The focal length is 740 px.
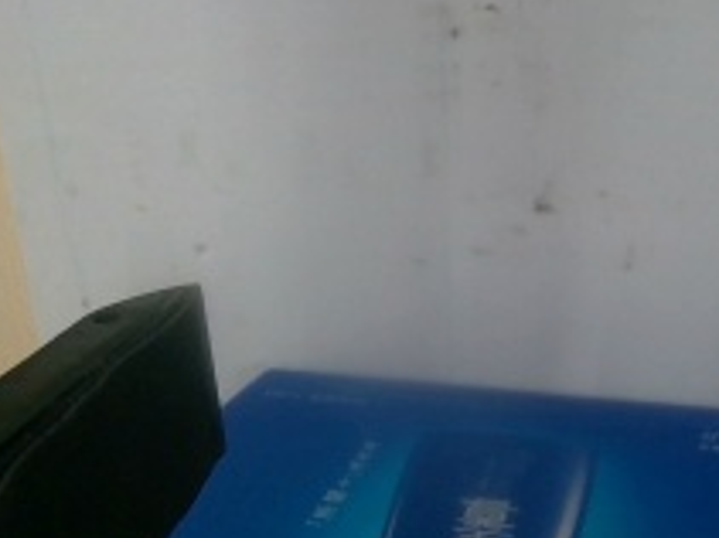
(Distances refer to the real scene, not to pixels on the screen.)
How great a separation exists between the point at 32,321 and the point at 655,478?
0.997 feet

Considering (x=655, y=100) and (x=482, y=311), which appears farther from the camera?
(x=482, y=311)

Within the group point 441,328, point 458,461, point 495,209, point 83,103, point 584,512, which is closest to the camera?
point 584,512

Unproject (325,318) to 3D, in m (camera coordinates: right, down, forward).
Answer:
(-0.014, 0.022, 0.341)

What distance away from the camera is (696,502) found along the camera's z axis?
0.750 ft

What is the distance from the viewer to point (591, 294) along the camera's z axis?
0.973 ft

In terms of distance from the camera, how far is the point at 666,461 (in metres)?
0.254

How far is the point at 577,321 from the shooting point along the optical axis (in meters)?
0.302

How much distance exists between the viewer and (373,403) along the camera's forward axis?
0.317m

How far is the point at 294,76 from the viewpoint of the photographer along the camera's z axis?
31.3cm

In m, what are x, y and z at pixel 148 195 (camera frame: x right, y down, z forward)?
(-0.090, -0.032, 0.352)

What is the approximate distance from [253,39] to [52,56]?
0.302 ft

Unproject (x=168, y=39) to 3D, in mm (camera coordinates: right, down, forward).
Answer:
(-76, -94, 326)

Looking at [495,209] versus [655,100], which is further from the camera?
[495,209]

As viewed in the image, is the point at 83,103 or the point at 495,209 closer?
the point at 495,209

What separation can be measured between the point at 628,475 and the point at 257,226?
0.617 ft

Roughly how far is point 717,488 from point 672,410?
0.202 feet

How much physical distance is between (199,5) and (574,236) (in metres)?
0.178

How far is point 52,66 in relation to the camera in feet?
1.142

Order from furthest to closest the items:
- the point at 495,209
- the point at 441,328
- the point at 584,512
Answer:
1. the point at 441,328
2. the point at 495,209
3. the point at 584,512

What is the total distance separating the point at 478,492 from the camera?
24.4cm

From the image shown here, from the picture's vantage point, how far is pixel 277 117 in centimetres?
32.0

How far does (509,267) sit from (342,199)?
0.076 m
